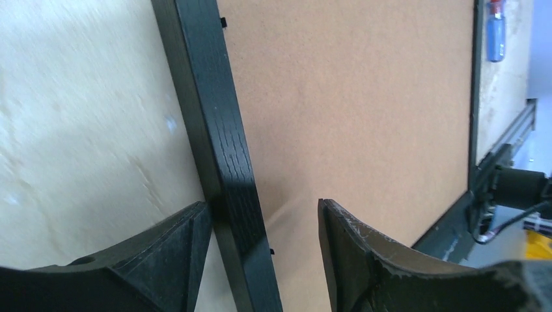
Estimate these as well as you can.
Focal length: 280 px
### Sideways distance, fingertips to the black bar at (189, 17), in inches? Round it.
1 in to the left

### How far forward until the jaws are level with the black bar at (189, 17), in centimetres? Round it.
4 cm

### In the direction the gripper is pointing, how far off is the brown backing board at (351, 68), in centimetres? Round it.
11 cm

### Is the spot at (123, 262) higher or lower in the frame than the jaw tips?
lower

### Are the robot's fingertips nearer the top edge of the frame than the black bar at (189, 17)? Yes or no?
no

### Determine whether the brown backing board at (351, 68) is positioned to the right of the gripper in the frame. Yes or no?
yes

